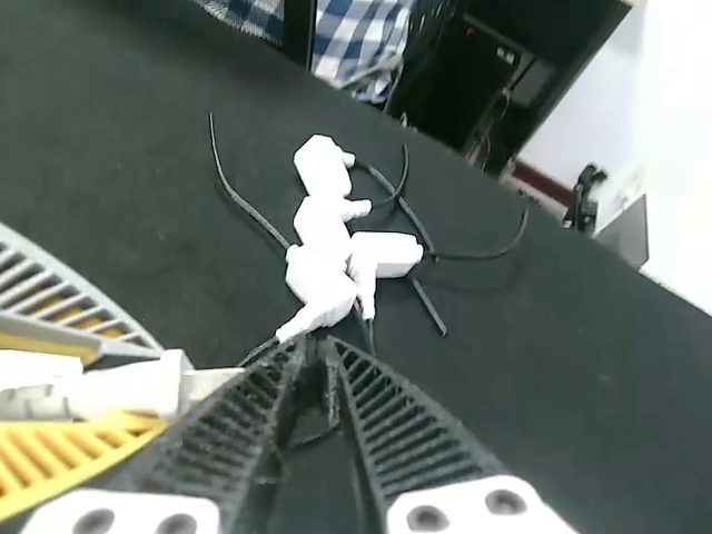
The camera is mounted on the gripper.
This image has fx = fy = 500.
the point at (463, 289) compared to the held plug at (122, 391), nearer: the held plug at (122, 391)
the point at (615, 306) depth: 15.8 inches
the point at (154, 282) z distance from camera: 11.7 inches
deeper of the point at (689, 333) and the point at (296, 483): the point at (689, 333)
